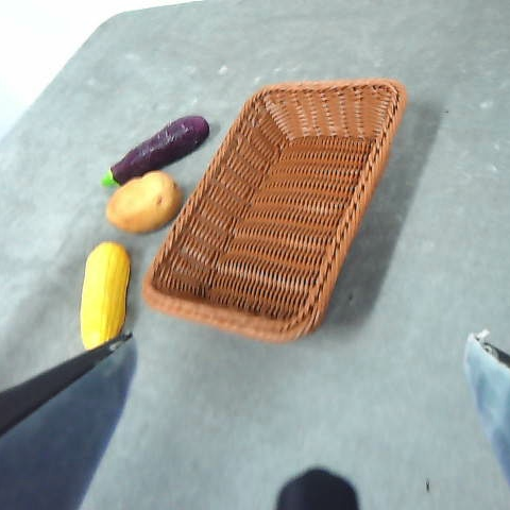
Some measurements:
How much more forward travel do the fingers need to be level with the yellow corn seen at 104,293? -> Approx. 34.5 cm.
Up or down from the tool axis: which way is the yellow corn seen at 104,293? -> Down.
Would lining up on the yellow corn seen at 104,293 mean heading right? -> No.
